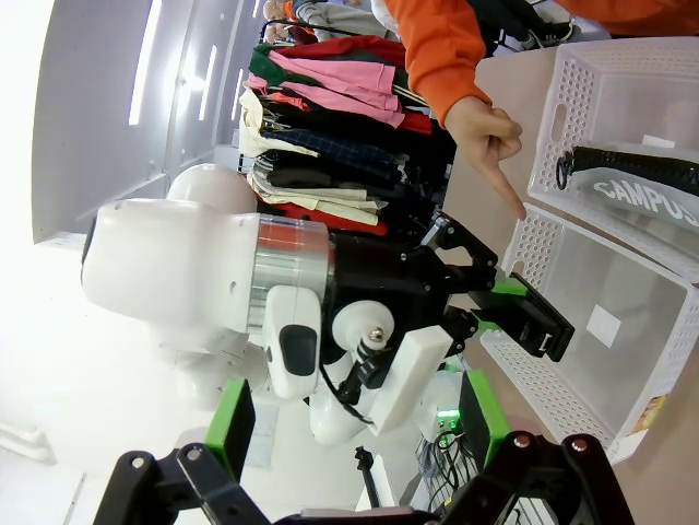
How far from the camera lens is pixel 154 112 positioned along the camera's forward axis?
119.43 inches

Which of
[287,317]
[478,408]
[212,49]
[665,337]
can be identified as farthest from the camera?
[212,49]

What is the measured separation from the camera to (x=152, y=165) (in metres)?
3.269

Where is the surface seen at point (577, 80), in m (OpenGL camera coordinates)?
(0.297, 0.248, -0.419)

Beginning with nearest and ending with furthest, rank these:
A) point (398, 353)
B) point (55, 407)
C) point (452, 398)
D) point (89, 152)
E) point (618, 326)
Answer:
point (398, 353) → point (618, 326) → point (452, 398) → point (55, 407) → point (89, 152)

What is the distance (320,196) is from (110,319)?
1.258m

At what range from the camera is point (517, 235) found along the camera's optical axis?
50.1 cm

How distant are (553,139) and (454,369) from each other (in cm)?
71.7

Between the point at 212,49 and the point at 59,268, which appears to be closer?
the point at 59,268

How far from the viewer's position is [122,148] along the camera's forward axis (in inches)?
104.05

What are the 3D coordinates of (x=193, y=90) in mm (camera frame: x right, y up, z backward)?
(-1720, 1967, -3810)

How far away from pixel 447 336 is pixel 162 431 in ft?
7.616

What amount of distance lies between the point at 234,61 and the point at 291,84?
399.7cm

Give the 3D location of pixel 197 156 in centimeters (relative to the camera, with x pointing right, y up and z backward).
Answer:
(-186.9, 137.2, -445.0)

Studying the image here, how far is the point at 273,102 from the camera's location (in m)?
1.685

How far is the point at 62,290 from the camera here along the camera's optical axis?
171.3 centimetres

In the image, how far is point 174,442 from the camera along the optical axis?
2.029 m

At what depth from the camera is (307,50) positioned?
160.6 cm

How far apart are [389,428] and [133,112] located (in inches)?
130.77

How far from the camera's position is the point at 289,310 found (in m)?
0.242

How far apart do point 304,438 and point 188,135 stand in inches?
136.17

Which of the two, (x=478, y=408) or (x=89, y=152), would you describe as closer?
(x=478, y=408)

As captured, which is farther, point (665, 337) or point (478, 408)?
point (665, 337)
